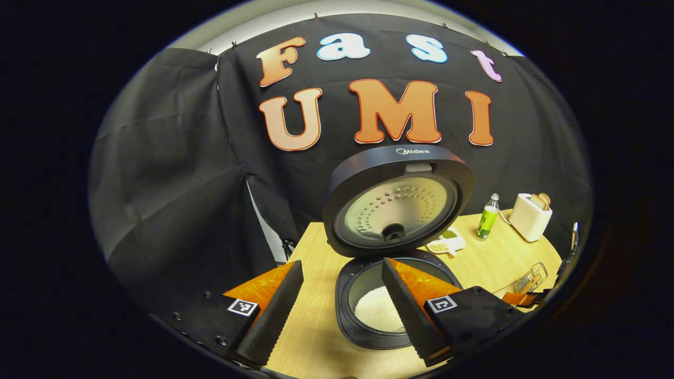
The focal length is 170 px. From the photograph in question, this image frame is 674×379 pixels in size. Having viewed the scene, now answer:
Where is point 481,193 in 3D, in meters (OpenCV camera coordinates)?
(0.706, 0.008, 0.601)

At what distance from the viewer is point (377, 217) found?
260 millimetres

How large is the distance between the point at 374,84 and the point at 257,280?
739mm

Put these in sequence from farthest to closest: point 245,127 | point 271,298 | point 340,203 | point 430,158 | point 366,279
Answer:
point 245,127, point 366,279, point 340,203, point 430,158, point 271,298

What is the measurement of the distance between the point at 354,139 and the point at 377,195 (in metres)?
0.52

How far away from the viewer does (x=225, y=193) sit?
27.73 inches

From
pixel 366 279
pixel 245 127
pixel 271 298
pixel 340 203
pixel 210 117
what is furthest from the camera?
pixel 245 127

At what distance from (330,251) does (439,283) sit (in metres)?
0.54

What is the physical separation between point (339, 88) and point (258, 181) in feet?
2.35

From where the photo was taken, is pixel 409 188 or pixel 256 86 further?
pixel 256 86

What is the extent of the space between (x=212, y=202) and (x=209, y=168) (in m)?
0.18

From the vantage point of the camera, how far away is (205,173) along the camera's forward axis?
1.906 ft

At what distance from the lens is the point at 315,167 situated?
770 mm

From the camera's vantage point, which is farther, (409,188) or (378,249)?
(378,249)

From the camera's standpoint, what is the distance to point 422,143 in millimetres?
598

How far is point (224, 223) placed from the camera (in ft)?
2.22

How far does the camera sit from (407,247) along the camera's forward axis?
31.7cm

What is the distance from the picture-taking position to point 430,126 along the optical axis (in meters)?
0.56

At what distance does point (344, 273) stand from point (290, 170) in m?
0.65

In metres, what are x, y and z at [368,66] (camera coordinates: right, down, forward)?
(0.130, -0.591, 0.503)

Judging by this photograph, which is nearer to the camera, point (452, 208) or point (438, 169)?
point (438, 169)

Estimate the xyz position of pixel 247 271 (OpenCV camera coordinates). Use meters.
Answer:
(-0.531, 0.531, 0.785)

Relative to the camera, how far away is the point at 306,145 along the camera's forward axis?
0.73 metres
